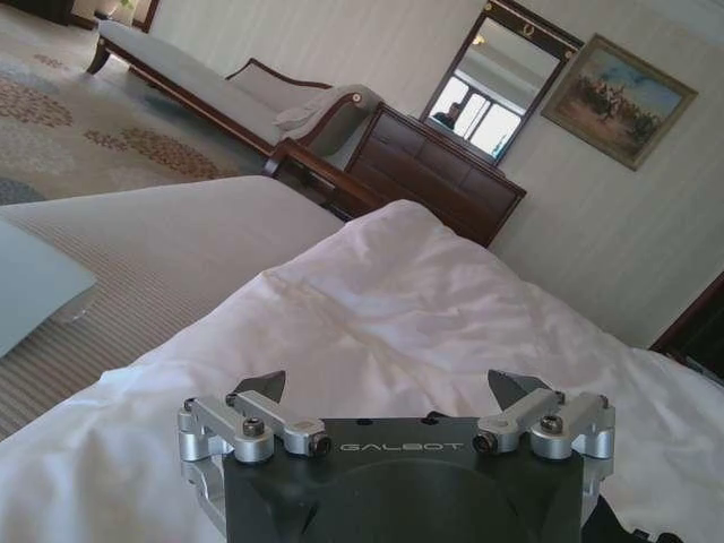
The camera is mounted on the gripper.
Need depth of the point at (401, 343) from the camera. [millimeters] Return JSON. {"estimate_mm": 674}
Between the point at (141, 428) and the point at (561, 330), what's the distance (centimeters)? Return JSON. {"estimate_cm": 113.2}
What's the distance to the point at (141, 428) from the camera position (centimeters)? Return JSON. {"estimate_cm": 27.3}
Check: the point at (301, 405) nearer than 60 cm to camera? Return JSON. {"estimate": true}
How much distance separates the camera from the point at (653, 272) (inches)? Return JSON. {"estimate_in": 132.2}
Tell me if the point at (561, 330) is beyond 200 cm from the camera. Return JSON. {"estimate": false}
